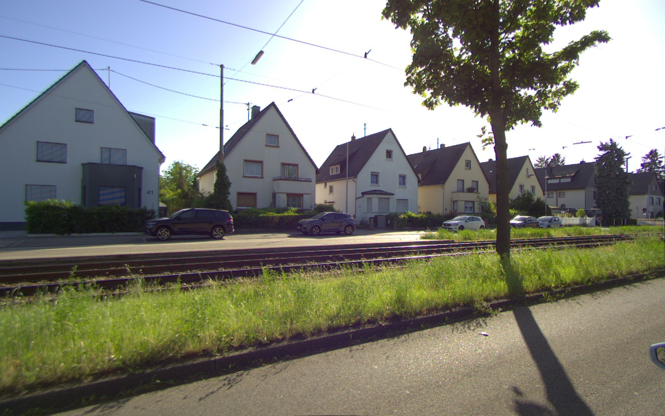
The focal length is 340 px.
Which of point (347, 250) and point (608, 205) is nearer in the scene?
point (347, 250)

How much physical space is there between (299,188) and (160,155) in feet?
38.0

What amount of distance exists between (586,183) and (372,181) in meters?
48.6

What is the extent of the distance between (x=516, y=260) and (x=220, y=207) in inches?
786

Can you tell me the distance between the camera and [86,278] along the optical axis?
769 centimetres

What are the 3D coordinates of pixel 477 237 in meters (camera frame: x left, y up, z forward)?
(-8.05, -1.46, 19.30)

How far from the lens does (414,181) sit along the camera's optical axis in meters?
40.5

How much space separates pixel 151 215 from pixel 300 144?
50.6 feet

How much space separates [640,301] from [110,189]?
27.8 meters

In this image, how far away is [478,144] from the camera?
8026mm

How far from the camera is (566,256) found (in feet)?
28.6

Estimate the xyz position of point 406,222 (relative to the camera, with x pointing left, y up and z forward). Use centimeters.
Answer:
(-664, -108, 3192)

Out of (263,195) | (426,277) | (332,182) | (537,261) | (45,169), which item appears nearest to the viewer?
(426,277)

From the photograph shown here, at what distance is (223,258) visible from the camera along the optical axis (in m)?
11.1

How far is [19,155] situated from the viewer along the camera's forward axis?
73.3 feet

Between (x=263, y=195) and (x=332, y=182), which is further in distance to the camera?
(x=332, y=182)

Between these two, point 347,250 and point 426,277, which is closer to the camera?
point 426,277

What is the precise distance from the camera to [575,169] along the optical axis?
6402 cm

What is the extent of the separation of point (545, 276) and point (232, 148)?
27069 millimetres

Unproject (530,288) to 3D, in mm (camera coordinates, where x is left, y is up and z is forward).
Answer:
(-3548, -1369, 6200)

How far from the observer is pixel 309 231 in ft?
79.2

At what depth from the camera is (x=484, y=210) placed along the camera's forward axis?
3851 centimetres

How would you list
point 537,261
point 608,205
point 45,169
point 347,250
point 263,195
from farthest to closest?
1. point 608,205
2. point 263,195
3. point 45,169
4. point 347,250
5. point 537,261
